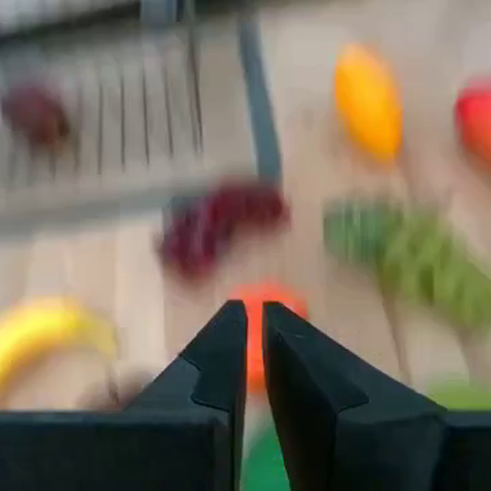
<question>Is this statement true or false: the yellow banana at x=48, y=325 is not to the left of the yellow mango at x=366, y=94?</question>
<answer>false</answer>
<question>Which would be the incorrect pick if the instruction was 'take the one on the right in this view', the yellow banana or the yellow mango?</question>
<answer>the yellow banana</answer>
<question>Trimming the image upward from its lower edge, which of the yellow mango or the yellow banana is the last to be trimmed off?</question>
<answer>the yellow mango</answer>
